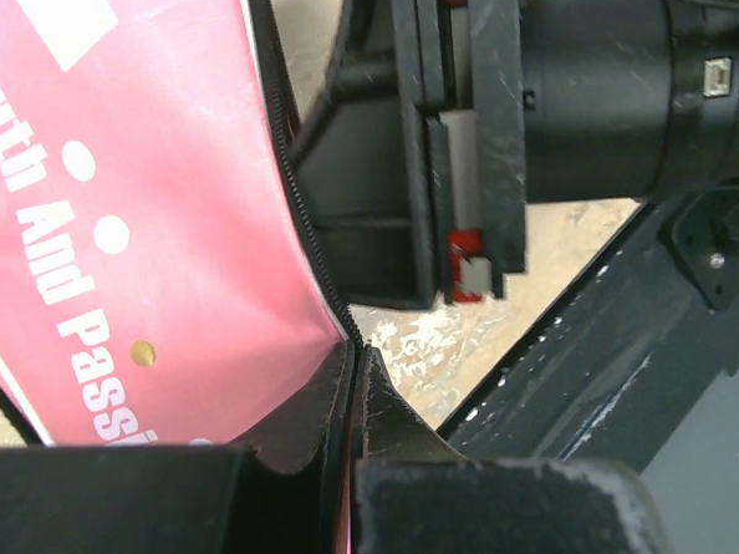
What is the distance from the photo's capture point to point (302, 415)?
0.091 meters

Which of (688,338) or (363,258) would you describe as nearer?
(363,258)

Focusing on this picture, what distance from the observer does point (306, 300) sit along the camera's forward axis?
14.3 cm

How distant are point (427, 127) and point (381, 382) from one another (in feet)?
0.202

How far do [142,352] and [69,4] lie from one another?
9.6 cm

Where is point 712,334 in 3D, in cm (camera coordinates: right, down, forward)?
(22.0, 3.7, 30.1)

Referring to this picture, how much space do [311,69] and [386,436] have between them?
189 millimetres

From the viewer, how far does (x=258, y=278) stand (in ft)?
0.468

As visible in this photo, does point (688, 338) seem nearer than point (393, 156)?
No

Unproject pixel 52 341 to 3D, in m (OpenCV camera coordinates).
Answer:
(-0.092, 0.019, 0.143)

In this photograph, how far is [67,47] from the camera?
0.131 meters

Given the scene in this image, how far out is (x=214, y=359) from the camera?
14.6 cm

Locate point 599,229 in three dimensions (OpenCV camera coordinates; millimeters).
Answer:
(134, -28, 279)

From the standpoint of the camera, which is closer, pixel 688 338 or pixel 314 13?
pixel 314 13

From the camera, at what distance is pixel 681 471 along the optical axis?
29.5cm

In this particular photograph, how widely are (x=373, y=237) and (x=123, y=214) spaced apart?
0.235ft

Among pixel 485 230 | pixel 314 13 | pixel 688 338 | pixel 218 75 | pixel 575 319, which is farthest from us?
pixel 688 338

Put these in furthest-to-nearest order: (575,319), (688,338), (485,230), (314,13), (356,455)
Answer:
1. (688,338)
2. (575,319)
3. (314,13)
4. (485,230)
5. (356,455)

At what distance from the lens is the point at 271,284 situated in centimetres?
14.3

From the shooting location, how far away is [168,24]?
13.0 cm

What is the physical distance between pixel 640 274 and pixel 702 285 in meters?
0.046

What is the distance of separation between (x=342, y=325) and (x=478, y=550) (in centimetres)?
11.5

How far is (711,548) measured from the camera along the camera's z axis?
11.95 inches
